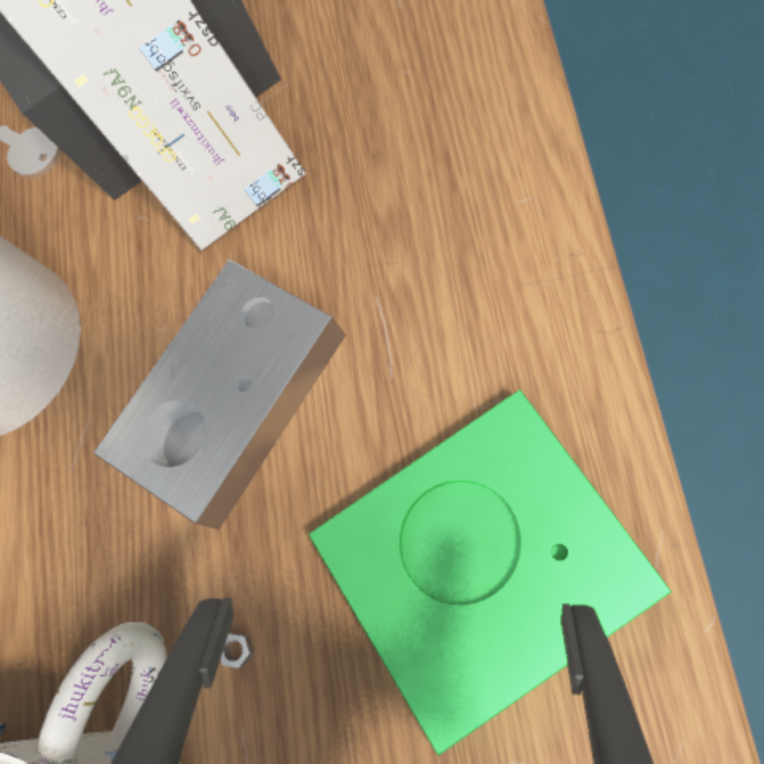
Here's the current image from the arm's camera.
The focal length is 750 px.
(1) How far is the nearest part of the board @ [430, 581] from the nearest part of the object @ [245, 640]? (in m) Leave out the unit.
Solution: 0.036
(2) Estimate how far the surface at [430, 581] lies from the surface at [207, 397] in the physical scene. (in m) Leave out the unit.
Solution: 0.097
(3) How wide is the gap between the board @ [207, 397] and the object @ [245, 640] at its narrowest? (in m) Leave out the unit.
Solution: 0.035
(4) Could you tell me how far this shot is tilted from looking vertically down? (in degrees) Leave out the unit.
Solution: 21
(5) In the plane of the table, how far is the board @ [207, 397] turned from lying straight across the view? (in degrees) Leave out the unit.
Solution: 57
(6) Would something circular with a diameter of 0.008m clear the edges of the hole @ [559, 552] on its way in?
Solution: nope
